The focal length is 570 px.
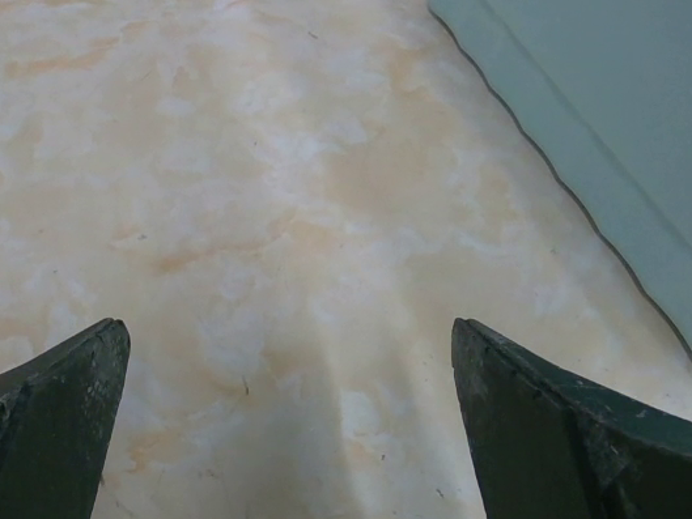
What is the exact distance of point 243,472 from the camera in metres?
0.18

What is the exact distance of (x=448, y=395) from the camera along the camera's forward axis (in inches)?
8.15

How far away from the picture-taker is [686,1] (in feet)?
0.55

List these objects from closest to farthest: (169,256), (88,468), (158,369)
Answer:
(88,468), (158,369), (169,256)

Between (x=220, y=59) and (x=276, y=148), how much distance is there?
6.4cm

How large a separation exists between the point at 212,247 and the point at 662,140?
16.3 centimetres

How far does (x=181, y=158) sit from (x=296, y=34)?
0.325ft

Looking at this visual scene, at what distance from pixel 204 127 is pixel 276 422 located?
13.9cm

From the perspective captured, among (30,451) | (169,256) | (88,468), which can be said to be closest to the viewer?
(30,451)

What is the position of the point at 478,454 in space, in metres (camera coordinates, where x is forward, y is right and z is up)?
(0.133, 0.030, -0.045)

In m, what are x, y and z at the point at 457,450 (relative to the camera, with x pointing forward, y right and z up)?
(0.198, 0.037, -0.065)

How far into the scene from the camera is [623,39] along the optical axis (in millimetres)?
193

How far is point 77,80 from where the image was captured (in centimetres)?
26.3

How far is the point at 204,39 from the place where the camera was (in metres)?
0.29

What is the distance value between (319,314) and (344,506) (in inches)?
2.70

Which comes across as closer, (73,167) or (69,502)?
(69,502)

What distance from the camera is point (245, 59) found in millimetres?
281

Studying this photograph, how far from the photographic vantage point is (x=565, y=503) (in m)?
0.09

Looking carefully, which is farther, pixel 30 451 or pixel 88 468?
pixel 88 468

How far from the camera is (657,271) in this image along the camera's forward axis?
222 mm

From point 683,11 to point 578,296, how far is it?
0.350 feet

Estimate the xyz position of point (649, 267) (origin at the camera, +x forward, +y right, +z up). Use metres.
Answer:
(0.226, 0.114, -0.003)

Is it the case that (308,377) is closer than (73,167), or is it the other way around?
(308,377)
